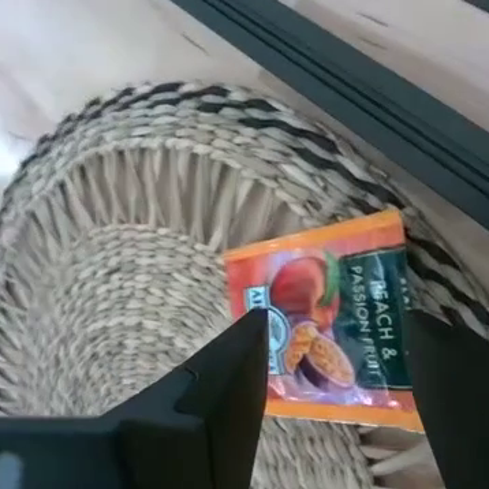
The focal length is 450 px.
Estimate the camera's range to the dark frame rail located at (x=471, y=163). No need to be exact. Approx. 12cm
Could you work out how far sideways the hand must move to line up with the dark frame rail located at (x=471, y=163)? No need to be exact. Right 4cm
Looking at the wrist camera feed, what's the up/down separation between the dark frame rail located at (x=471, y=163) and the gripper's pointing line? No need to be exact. Up 4cm
